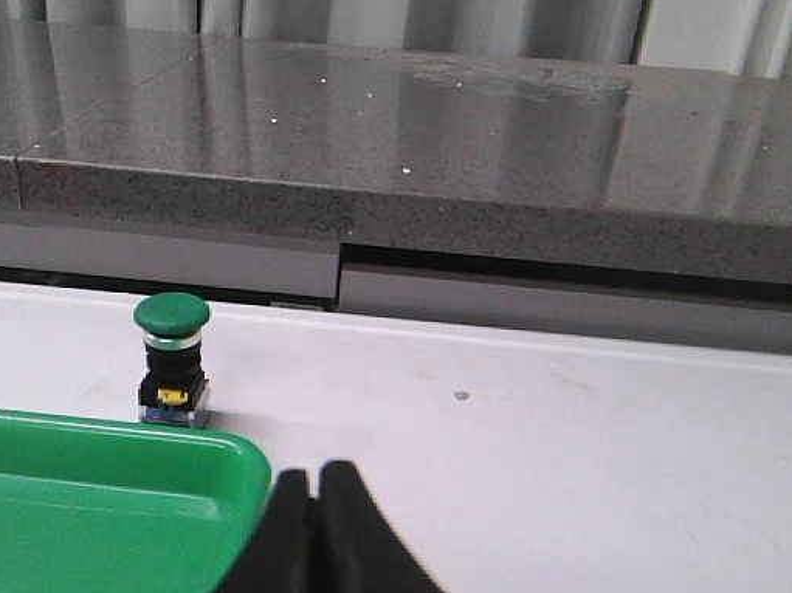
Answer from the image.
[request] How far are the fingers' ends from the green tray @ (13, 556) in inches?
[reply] Approx. 10.4 inches.
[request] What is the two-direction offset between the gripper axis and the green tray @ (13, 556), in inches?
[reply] 5.2 inches to the left, then 5.7 inches down.
